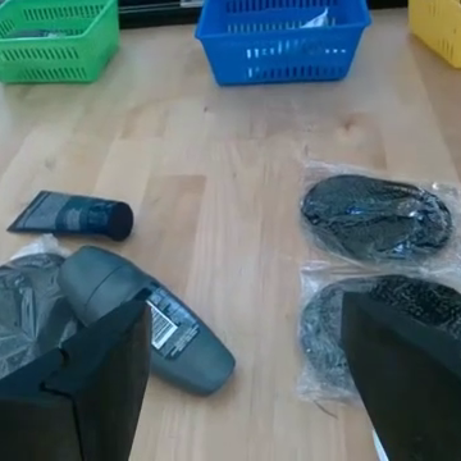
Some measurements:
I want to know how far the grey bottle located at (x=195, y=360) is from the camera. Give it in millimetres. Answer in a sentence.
From the viewpoint of this photo, the grey bottle located at (x=195, y=360) is 210 millimetres away.
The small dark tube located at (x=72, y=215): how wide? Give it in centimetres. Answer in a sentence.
The estimated width of the small dark tube located at (x=72, y=215) is 3.0 centimetres.
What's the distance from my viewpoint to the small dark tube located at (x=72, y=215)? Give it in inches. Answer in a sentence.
The small dark tube located at (x=72, y=215) has a depth from the camera of 11.5 inches.
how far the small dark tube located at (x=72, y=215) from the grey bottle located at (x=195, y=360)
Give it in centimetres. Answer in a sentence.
The distance from the small dark tube located at (x=72, y=215) to the grey bottle located at (x=195, y=360) is 14.3 centimetres.
